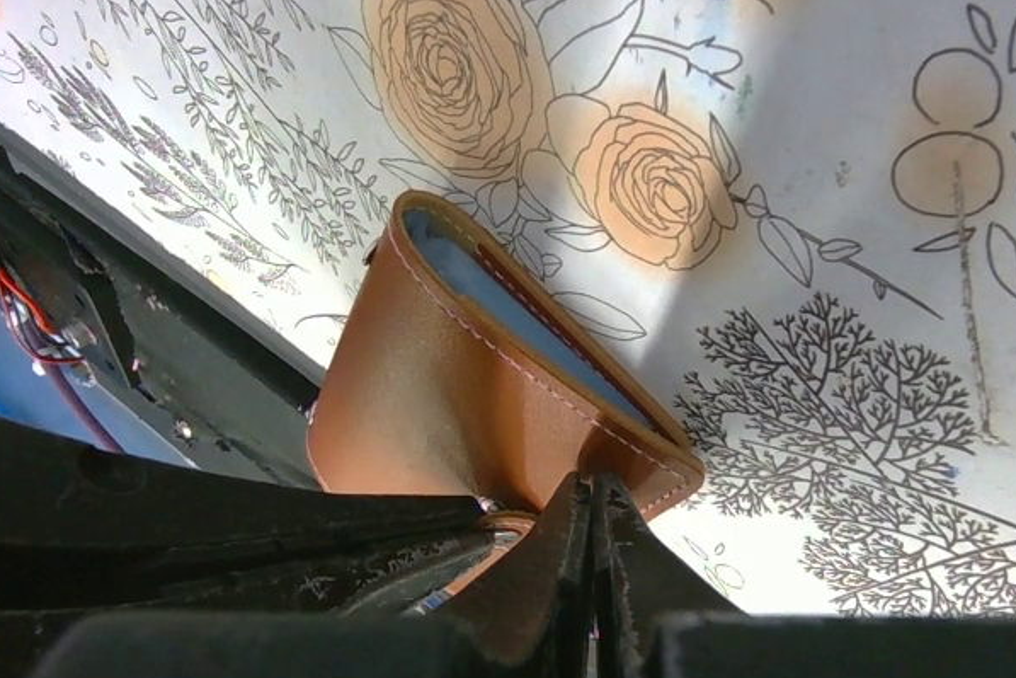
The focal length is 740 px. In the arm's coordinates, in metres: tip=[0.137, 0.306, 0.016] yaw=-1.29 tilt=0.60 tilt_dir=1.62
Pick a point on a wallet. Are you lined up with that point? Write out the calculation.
Wallet: pixel (477, 402)
Going straight down, the gripper lands at: (629, 448)
Offset right in the picture ≈ -0.025 m
Offset up in the picture ≈ 0.014 m
Picture right, in the arm's axes = (cos(yaw), sin(yaw)) = (cos(-1.29), sin(-1.29)) = (0.277, -0.961)
Picture up, in the arm's axes = (-sin(yaw), cos(yaw)) = (0.961, 0.277)
Move = offset right × picture right + offset up × picture up = -0.025 × (0.277, -0.961) + 0.014 × (0.961, 0.277) = (0.007, 0.028) m
New position = tip + move = (0.137, 0.306) + (0.007, 0.028) = (0.144, 0.334) m
Length of the move = √(0.007² + 0.028²) = 0.029 m
Lined up (within 0.02 m)? 0.029 ≥ 0.02, so no
